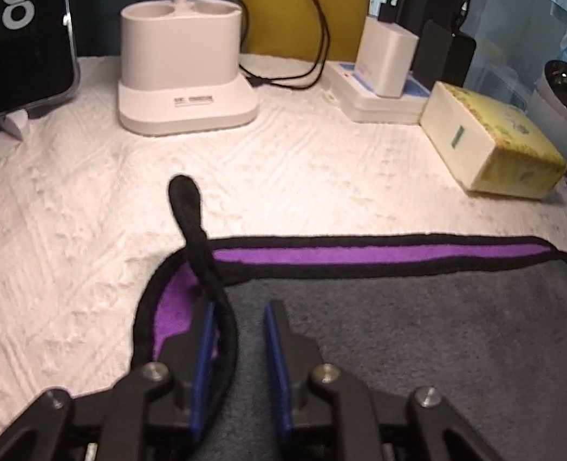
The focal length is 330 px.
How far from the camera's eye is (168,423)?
0.06 meters

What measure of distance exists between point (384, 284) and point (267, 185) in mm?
85

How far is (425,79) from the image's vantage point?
0.929ft

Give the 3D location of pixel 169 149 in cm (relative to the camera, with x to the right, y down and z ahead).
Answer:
(-7.0, -5.1, 19.3)

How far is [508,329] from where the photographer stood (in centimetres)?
14.2

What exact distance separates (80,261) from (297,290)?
0.323 ft

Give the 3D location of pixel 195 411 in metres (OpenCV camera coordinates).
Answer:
(-0.019, 0.043, 0.067)

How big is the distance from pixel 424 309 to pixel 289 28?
0.26m

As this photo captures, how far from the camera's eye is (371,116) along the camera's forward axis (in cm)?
25.9

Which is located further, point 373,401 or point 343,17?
point 343,17

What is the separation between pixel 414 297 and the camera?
14.7cm

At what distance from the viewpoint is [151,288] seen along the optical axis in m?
0.13

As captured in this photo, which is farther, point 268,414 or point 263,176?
point 263,176

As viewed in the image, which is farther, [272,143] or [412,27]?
[412,27]

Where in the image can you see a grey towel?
(427, 365)

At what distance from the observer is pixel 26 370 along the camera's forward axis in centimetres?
9.2

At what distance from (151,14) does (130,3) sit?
0.05 meters

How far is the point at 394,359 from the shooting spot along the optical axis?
124mm
